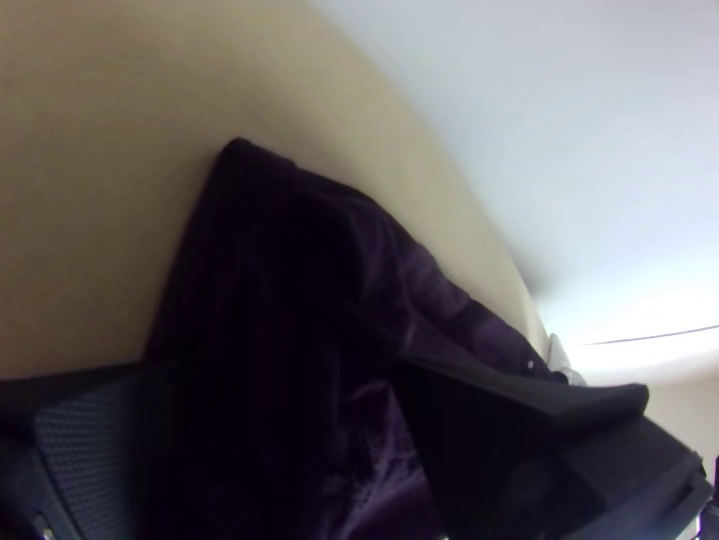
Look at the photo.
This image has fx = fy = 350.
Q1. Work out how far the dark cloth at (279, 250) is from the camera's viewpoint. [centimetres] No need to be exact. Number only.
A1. 12

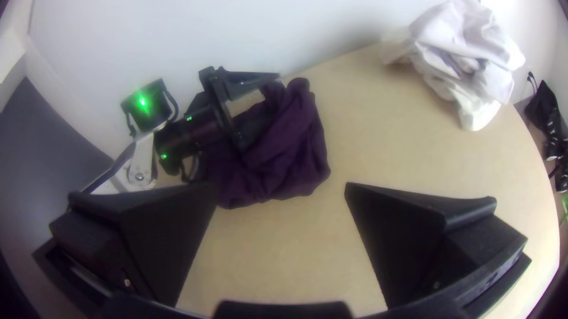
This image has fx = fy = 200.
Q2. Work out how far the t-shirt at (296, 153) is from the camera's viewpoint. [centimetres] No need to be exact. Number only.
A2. 32

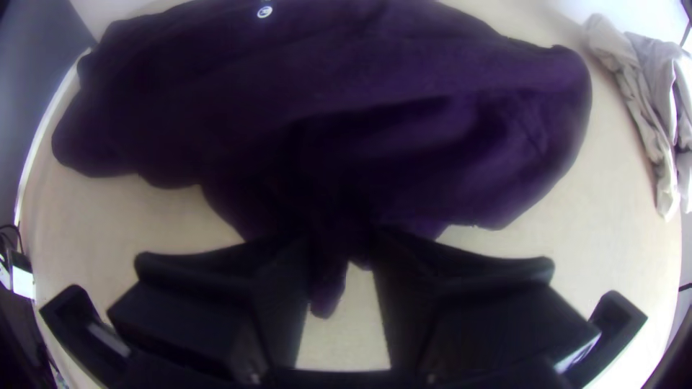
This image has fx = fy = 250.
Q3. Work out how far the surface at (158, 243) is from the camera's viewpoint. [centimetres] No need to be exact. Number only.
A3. 12

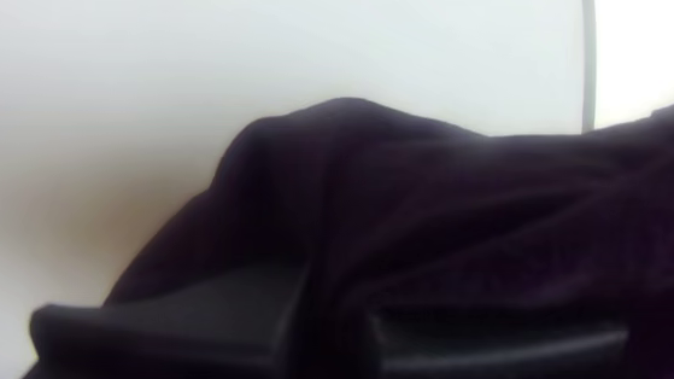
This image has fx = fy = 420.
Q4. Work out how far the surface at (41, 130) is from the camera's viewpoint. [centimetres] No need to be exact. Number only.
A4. 34

